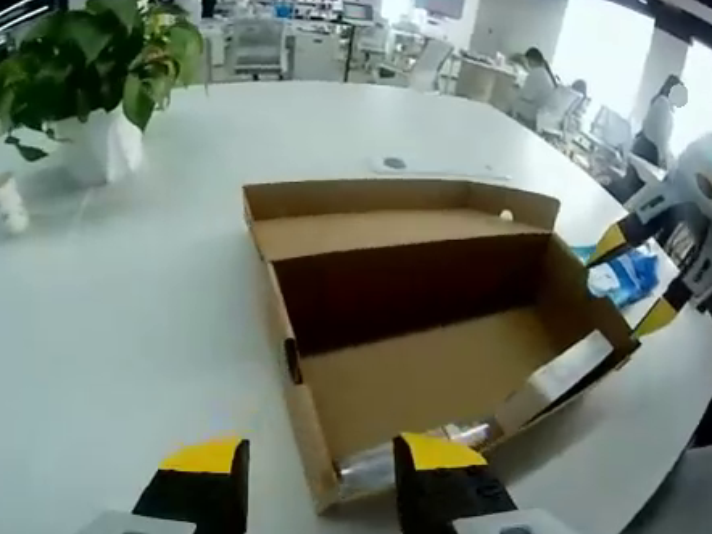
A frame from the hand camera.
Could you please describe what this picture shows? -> An open cardboard box holding a few items sits on a white table in a bright office, with black and yellow gripper fingers in view and a leafy plant nearby.
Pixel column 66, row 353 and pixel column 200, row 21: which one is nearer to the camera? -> Pixel column 66, row 353
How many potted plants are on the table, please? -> There is one potted plant on the table.
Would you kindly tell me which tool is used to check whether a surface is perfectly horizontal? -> A spirit level
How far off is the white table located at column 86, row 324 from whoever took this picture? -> ~24.3 cm
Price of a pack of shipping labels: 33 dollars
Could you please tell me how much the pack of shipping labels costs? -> 33 dollars
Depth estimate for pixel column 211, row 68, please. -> ~246.4 cm
